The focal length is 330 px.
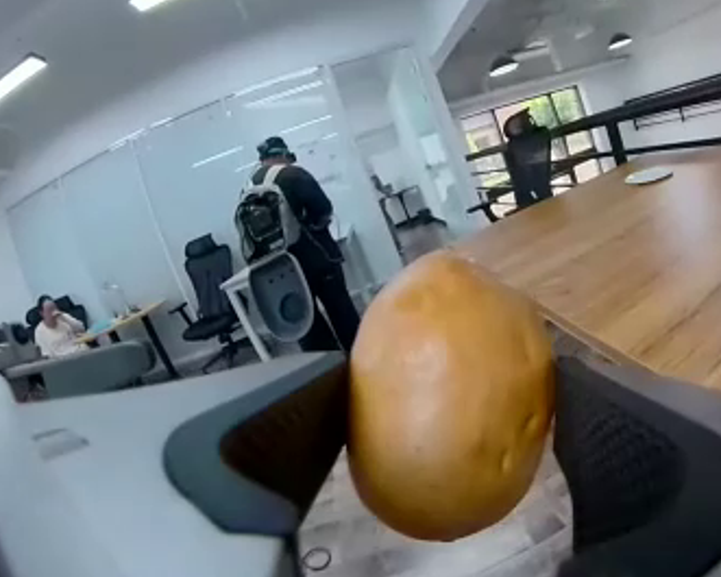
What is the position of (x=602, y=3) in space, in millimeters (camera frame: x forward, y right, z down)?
(3624, 4514, -5444)

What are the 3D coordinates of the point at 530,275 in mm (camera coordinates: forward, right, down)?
(623, 346, -15)

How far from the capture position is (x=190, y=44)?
113.71 inches

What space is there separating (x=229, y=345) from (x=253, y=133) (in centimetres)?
208.4

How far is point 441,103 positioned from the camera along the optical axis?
10.208 feet

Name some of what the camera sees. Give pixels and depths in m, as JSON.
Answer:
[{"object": "food", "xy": [449, 395], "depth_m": 0.085}]

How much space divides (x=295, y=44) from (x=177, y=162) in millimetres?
1765

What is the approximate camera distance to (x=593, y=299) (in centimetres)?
44.1

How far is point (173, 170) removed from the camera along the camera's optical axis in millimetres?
3313

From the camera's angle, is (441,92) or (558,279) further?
(441,92)

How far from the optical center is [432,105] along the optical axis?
10.233 ft

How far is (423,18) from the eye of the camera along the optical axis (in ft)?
9.174

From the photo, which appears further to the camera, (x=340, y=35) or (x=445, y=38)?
(x=340, y=35)

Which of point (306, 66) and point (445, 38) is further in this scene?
point (306, 66)

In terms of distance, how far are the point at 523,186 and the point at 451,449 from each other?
223.5 cm

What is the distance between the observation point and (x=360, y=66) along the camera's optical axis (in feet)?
10.340

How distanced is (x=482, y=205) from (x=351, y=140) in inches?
69.20

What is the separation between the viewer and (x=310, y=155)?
3277mm
